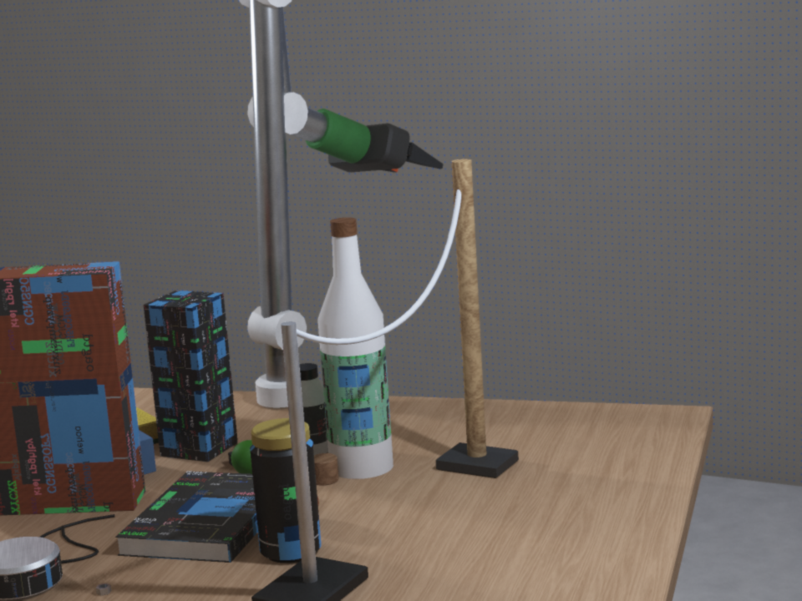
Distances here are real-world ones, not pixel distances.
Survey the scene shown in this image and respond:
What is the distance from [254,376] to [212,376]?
9.198 ft

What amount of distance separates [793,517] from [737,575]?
37.5 cm

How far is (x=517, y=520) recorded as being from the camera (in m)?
1.53

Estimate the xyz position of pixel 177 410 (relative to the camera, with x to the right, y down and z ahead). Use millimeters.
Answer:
(-274, 135, 1765)

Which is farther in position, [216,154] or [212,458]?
[216,154]

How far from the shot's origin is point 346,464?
5.509ft

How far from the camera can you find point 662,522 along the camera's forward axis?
1.50 metres

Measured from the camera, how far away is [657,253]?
3.83m

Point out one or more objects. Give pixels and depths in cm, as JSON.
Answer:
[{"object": "bottle", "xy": [354, 366], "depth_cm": 164.5}, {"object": "box", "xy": [190, 375], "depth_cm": 174.2}]

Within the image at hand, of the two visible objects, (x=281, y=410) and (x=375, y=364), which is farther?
(x=281, y=410)

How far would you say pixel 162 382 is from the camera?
176.4 centimetres

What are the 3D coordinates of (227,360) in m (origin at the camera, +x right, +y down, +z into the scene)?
(-0.216, 0.074, 1.793)

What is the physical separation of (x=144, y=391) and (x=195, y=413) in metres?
0.33

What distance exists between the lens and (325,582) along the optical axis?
4.540 feet

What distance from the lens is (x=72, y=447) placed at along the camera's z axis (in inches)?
63.51

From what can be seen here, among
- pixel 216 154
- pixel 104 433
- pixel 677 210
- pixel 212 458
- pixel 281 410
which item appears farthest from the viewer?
pixel 216 154

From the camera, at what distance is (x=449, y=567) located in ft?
4.70

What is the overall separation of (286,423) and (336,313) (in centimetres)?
20.9
